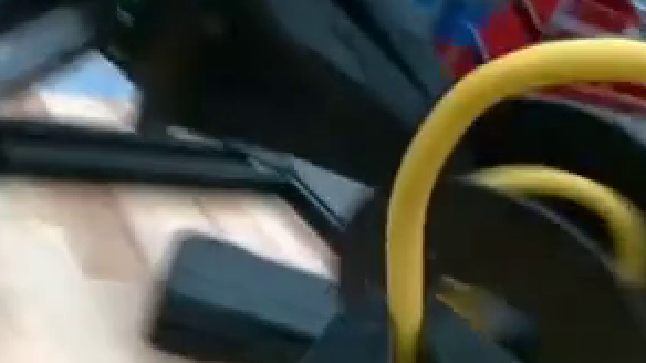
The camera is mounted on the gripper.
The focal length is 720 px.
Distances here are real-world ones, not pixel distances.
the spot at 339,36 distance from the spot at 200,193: 48.3 cm.
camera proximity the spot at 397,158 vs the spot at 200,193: The spot at 397,158.
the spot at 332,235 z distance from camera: 61.8 cm.
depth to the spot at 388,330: 9.0 cm.
